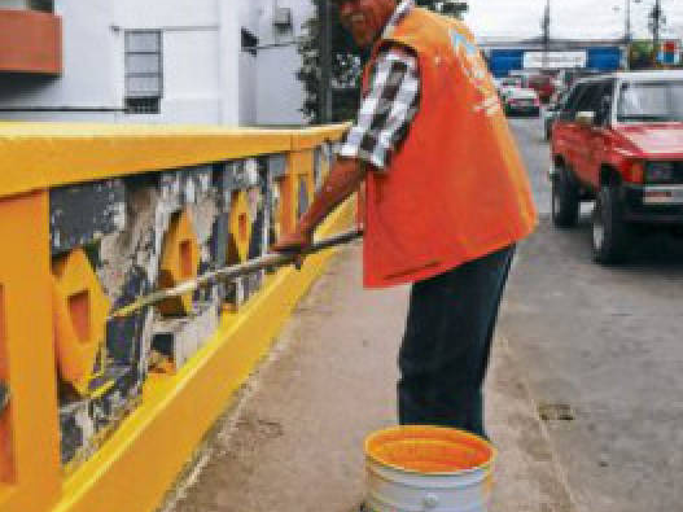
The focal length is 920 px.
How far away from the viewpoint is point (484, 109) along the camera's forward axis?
3.02 meters

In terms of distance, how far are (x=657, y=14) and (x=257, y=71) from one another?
128ft

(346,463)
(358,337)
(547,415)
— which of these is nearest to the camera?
(346,463)

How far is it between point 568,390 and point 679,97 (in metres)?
5.25

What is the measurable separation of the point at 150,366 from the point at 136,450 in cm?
70

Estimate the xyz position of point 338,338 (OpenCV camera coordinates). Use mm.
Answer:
(-24, 528, 5810)

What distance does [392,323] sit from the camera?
625 cm

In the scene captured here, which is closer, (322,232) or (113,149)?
(113,149)

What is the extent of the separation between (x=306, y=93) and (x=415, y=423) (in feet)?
91.2

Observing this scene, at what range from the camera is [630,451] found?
165 inches

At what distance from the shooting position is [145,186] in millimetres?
3146

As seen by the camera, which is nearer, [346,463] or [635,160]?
[346,463]

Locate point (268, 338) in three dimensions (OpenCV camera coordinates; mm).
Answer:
(-446, 505, 5529)

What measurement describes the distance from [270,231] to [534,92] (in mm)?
43613

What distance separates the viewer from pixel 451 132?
2.94m

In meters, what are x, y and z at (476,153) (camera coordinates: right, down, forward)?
(0.42, -0.32, 2.98)

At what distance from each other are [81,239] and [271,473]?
56.4 inches

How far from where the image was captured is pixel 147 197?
3157 millimetres

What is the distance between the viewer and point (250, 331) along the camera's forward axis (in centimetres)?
494

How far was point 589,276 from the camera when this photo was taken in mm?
8460

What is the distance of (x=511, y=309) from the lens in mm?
7172

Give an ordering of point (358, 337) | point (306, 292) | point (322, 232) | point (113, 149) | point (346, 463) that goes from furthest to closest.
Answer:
point (322, 232) > point (306, 292) > point (358, 337) > point (346, 463) > point (113, 149)

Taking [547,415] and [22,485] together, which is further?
[547,415]
